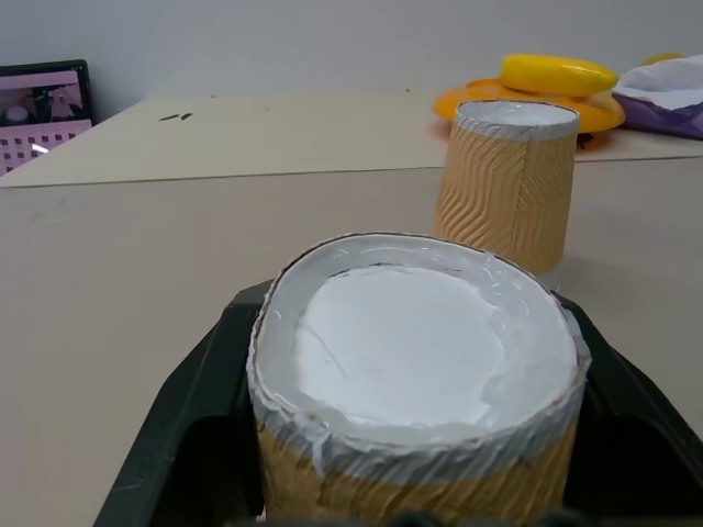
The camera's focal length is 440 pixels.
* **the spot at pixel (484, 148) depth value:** 7.0in
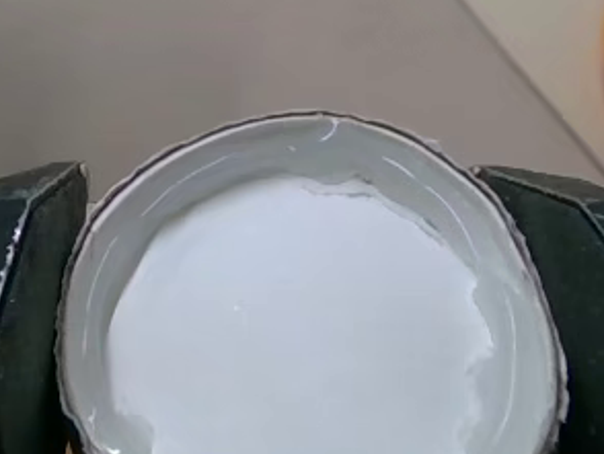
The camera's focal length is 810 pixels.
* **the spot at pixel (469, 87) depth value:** 15.0in
